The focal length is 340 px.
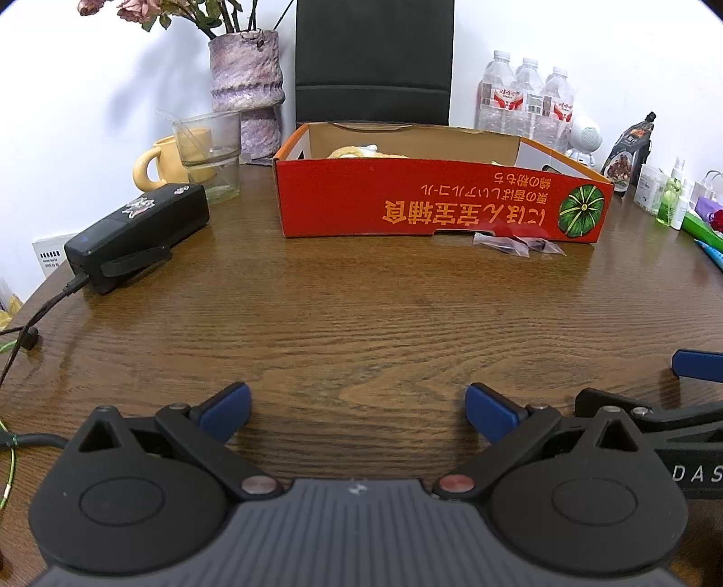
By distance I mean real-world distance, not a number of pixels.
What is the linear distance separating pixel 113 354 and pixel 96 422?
135mm

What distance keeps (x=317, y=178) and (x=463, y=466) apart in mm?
233

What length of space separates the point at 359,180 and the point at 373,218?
0.036m

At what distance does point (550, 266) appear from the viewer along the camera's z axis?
0.256 metres

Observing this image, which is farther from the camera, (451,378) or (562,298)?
(562,298)

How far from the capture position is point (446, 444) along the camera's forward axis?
5.37 inches

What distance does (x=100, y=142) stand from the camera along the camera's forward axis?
572 millimetres

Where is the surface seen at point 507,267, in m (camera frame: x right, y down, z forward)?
(0.119, -0.029, 0.252)

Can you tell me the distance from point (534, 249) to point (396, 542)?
29.2 centimetres

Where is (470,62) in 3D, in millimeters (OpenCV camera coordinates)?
(217, -469, 507)

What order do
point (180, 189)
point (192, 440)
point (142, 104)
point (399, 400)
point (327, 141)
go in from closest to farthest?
point (192, 440)
point (399, 400)
point (180, 189)
point (327, 141)
point (142, 104)

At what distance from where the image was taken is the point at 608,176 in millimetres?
496

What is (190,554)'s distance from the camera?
0.037m

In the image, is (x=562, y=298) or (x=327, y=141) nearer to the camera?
(x=562, y=298)

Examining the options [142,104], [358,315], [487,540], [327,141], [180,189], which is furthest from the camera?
[142,104]

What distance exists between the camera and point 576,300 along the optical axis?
8.59 inches

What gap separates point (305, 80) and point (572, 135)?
538 millimetres

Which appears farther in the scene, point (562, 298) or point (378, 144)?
point (378, 144)

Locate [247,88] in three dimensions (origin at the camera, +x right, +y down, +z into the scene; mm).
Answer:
(-182, -351, 448)

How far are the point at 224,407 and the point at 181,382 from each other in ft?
0.214

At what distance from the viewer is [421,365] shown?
17.4 cm

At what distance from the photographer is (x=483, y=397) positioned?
122 millimetres

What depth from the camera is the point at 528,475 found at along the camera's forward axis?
5.7 cm
